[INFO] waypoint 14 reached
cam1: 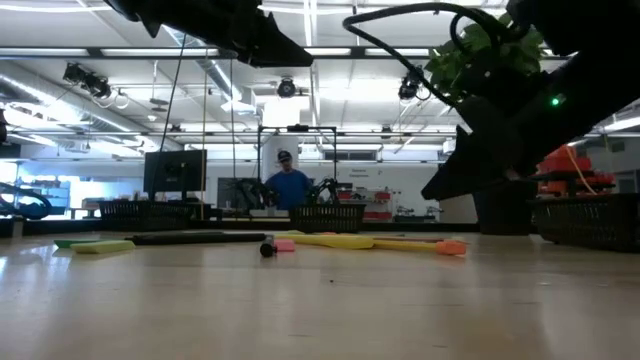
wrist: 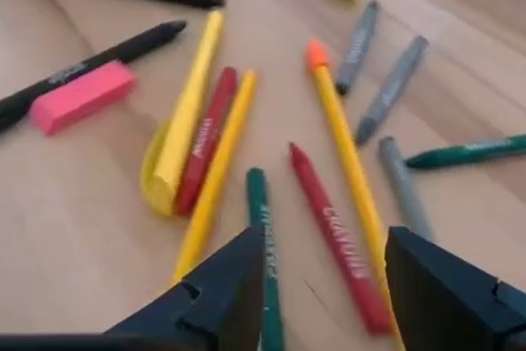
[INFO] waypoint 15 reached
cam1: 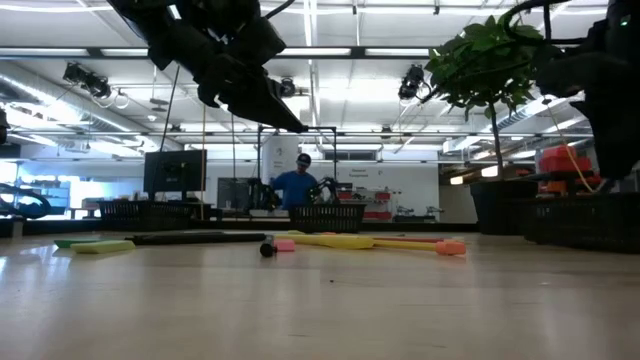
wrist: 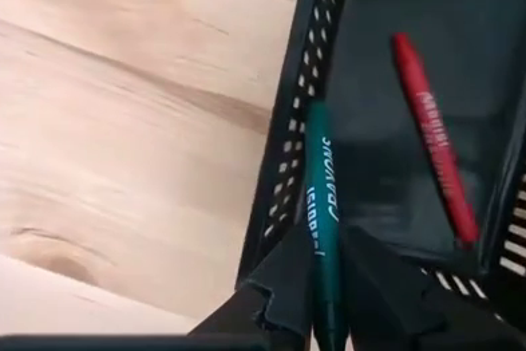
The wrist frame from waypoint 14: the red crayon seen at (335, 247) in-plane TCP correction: Right by 0.6 centimeters / down by 3.1 centimeters.
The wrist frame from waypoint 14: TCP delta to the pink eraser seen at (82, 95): Left by 11.1 centimeters / up by 1.5 centimeters / forward by 11.2 centimeters.
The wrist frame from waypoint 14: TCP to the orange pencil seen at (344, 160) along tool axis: 8.6 centimeters.
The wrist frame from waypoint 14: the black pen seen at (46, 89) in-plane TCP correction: Left by 13.0 centimeters / up by 1.8 centimeters.
